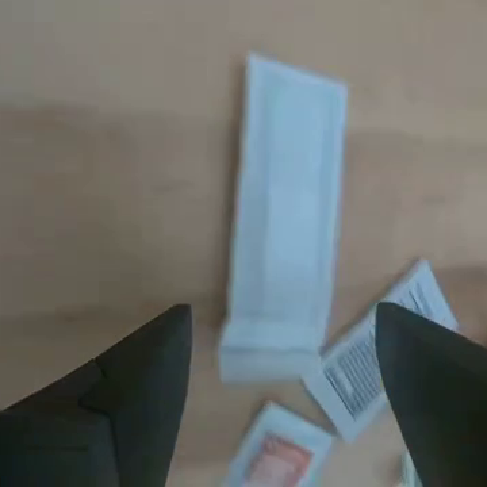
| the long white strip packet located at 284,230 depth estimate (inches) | 4.9 |
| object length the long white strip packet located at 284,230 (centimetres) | 8.8 |
